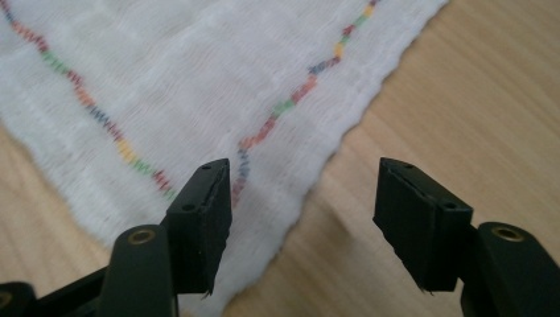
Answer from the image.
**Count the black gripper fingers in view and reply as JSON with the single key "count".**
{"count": 2}

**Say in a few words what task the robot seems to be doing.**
Possibly picking up or folding a cloth

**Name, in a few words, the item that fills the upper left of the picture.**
A white cloth with colourful stitching

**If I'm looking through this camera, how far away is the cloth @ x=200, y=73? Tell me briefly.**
Roughly 14.0 cm from the viewpoint.

